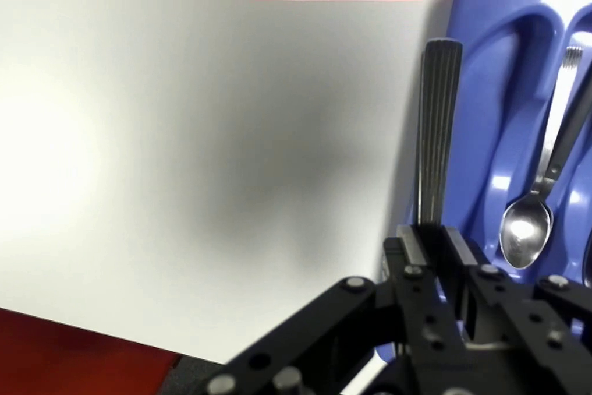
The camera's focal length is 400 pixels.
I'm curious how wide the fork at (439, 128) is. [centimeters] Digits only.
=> 1.3
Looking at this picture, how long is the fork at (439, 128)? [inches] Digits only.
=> 2.8
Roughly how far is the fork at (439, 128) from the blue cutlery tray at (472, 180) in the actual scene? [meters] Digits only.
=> 0.219
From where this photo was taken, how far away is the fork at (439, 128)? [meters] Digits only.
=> 0.153
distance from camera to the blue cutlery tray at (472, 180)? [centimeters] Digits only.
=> 35.8
